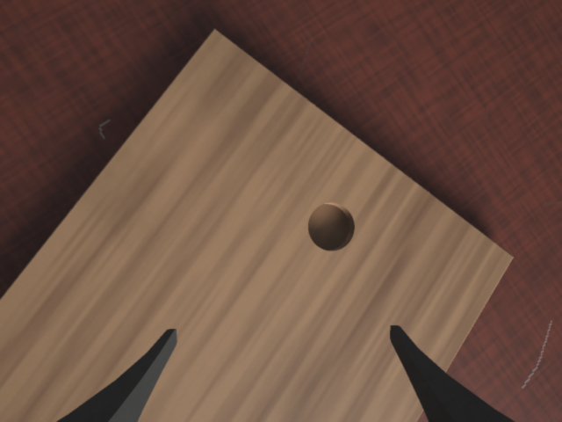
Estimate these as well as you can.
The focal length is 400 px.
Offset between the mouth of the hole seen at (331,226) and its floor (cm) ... 0.6
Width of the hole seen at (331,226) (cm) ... 1.8
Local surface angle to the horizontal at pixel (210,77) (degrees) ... 0
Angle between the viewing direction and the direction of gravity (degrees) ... 10
